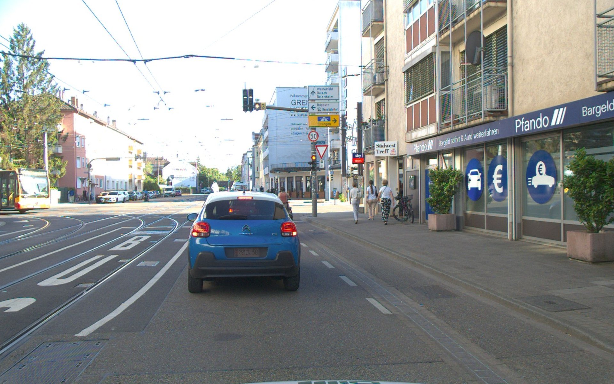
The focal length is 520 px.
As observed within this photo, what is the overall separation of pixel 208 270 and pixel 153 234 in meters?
11.0

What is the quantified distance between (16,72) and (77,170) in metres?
15.6

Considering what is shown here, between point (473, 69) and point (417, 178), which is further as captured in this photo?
point (417, 178)

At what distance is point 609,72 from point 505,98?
14.4 ft

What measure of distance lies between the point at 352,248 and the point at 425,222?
665cm

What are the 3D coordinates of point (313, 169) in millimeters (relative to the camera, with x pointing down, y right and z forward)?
(-2577, 172, 70072)

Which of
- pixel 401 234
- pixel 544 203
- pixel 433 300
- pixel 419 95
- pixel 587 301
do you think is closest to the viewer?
pixel 587 301

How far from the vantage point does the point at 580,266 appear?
8.77 meters

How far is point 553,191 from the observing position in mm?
11685

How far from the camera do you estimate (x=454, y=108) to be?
16303 millimetres

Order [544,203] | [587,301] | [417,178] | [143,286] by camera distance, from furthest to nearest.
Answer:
[417,178], [544,203], [143,286], [587,301]

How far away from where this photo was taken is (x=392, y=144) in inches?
873

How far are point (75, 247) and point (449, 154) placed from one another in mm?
11785

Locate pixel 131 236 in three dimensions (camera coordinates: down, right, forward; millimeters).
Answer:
(1480, -5897, 16904)

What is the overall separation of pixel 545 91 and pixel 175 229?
13593 millimetres

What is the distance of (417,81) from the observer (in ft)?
59.7

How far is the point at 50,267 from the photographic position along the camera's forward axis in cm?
1055

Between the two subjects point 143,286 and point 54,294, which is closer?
point 54,294

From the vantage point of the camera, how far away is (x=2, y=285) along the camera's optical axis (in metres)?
8.54

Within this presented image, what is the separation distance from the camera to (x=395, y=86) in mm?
22507

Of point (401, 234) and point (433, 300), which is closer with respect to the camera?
point (433, 300)

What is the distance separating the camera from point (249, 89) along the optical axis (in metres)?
27.0

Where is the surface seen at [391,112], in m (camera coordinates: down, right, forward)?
(-3.25, 3.55, 23.15)
